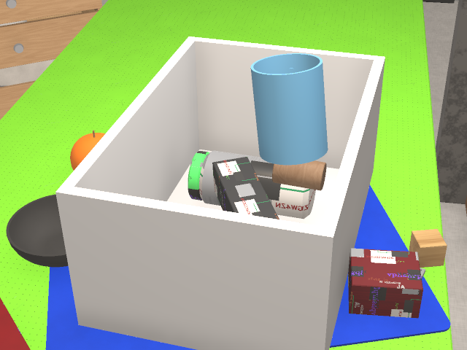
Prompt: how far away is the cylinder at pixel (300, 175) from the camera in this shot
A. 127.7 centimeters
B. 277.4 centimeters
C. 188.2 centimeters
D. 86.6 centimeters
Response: D

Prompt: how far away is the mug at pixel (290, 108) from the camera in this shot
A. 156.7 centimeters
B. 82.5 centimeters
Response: B

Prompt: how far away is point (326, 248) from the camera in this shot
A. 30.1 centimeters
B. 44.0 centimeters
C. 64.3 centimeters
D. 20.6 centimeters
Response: C

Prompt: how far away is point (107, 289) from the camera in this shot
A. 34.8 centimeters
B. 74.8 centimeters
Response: B

